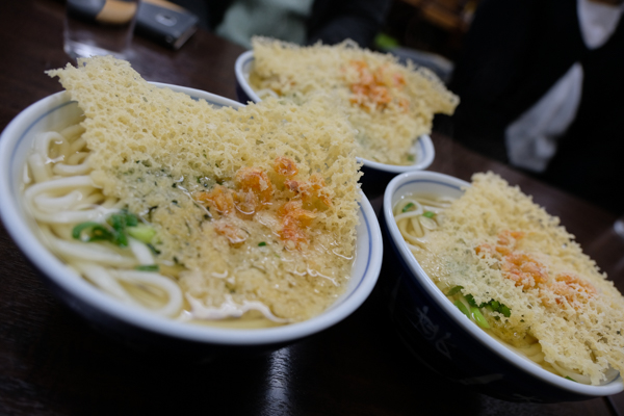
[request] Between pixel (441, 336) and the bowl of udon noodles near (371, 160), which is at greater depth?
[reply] the bowl of udon noodles near (371, 160)
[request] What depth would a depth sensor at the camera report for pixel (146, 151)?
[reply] about 273 mm
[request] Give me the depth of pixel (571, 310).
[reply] about 314 mm
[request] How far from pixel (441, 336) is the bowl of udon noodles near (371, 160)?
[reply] about 151 mm
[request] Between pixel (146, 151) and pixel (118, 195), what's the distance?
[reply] about 30 mm
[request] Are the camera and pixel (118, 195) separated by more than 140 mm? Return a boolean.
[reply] true
